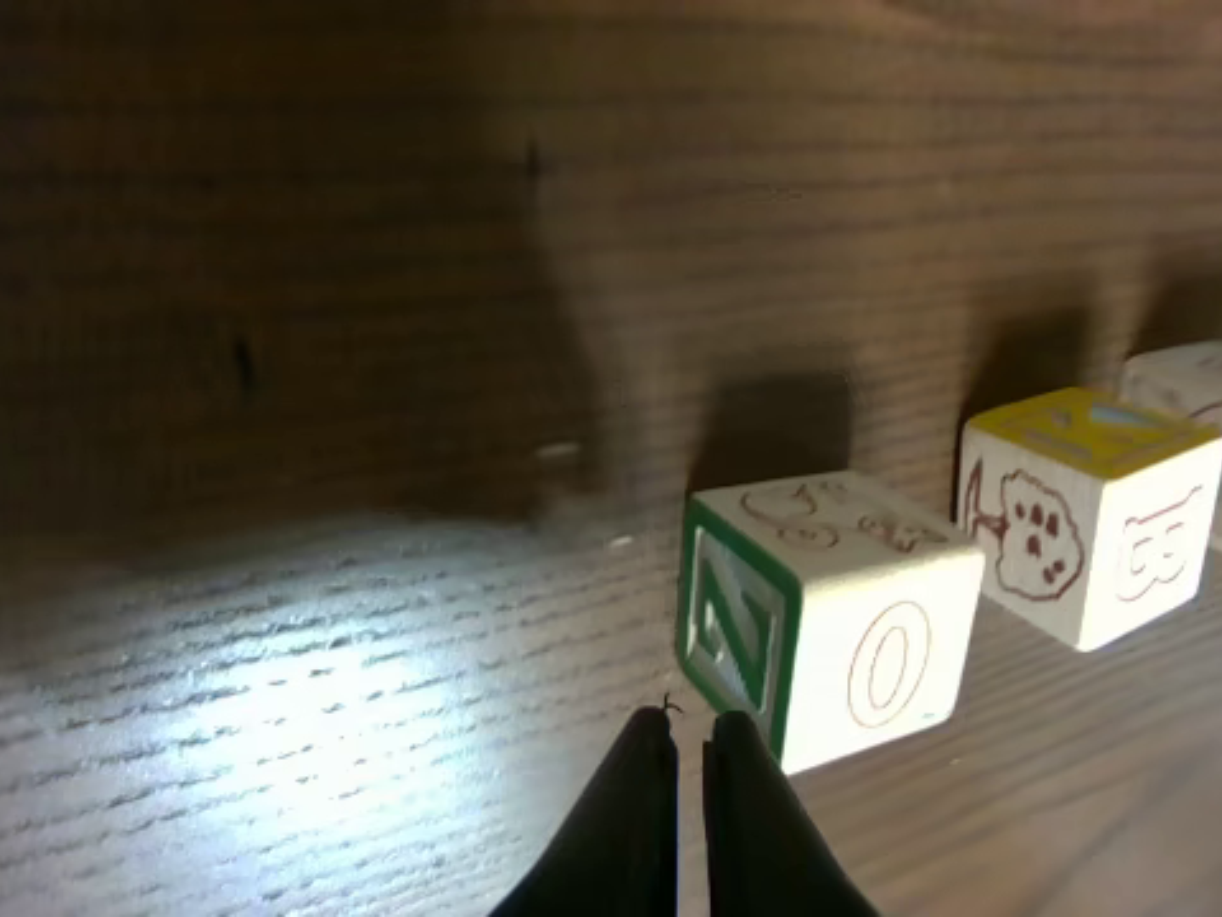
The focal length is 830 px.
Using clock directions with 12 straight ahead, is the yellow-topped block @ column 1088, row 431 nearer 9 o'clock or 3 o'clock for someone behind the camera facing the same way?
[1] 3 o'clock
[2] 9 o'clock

1

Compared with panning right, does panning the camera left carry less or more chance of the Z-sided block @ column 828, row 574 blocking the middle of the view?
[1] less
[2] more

1

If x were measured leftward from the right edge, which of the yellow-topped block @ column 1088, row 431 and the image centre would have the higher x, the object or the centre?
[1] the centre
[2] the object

1

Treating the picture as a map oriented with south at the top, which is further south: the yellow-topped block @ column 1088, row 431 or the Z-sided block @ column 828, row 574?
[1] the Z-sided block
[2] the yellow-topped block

2

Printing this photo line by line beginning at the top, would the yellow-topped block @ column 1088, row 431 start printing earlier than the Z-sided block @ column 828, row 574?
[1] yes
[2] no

1

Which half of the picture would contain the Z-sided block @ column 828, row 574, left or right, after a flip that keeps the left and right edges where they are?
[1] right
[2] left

1

